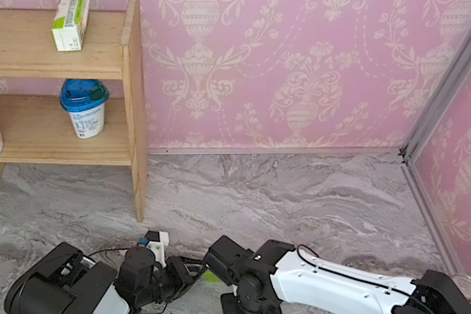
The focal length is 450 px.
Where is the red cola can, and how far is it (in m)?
(468, 288), 0.845 m
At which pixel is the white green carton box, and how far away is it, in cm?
(68, 25), 76.5 cm
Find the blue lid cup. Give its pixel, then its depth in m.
(84, 99), 0.889 m
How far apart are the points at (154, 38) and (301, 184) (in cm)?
52.2
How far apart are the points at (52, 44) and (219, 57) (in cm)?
41.1
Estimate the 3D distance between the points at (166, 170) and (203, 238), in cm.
23.4
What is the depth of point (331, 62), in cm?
104.7
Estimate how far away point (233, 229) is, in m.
1.073
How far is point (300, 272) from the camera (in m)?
0.598
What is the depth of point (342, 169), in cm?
119.2
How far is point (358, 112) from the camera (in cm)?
116.7
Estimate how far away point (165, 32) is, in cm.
99.0
